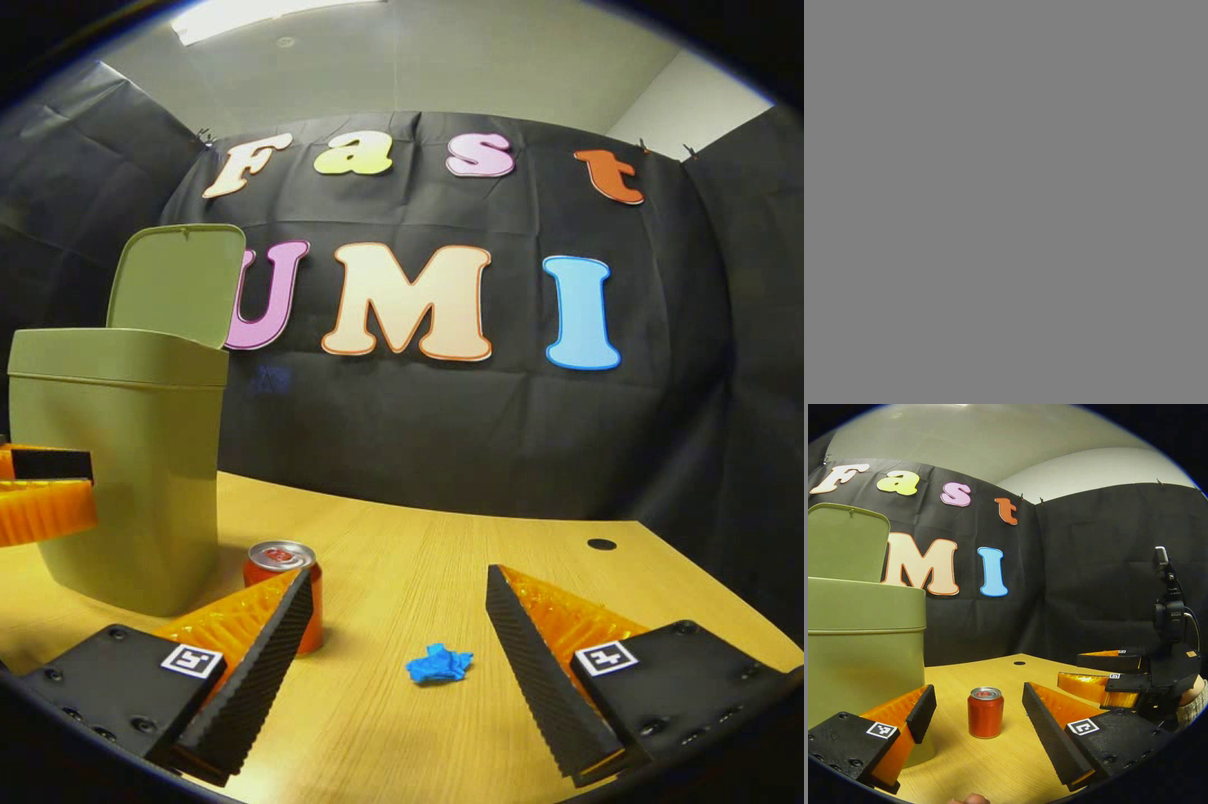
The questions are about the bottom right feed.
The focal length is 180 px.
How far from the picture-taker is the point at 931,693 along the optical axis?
12.2cm

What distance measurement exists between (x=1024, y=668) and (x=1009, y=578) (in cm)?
52.7

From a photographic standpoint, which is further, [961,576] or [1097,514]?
[1097,514]

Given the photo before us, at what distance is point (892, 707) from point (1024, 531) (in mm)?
1181

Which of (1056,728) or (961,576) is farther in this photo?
(961,576)

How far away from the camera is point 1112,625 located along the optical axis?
805mm

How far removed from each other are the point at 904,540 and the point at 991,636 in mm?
644

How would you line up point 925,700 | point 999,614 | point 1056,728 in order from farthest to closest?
point 999,614
point 925,700
point 1056,728

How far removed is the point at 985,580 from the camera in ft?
2.787

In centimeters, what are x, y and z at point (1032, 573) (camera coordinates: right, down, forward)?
(15.3, -20.3, 106.0)

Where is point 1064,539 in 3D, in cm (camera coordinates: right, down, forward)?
(37.6, -46.1, 103.9)

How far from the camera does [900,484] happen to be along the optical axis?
0.569 m

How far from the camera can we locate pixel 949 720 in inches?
10.60

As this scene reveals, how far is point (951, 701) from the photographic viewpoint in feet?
1.178

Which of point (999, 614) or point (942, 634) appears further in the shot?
point (999, 614)

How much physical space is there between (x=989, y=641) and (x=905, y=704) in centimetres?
76.5

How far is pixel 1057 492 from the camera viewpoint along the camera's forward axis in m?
1.117

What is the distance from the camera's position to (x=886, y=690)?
105 millimetres

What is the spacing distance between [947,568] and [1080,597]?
722 millimetres

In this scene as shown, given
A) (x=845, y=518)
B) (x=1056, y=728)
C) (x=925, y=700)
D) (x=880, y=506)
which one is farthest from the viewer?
(x=880, y=506)

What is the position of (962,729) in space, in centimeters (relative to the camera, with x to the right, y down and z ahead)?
(-7.1, 26.6, 24.6)

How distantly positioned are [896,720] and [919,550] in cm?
72.9

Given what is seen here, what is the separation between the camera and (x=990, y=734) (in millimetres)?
219
